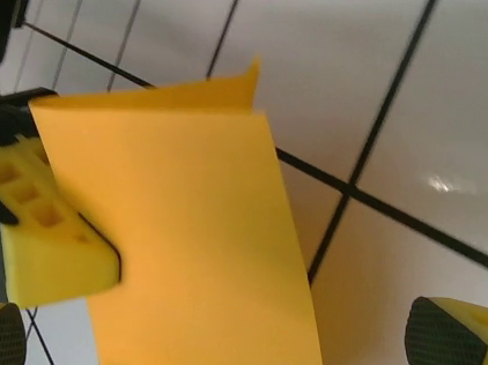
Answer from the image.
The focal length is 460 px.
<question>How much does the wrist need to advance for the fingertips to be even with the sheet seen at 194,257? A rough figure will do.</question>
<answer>0.03 m</answer>
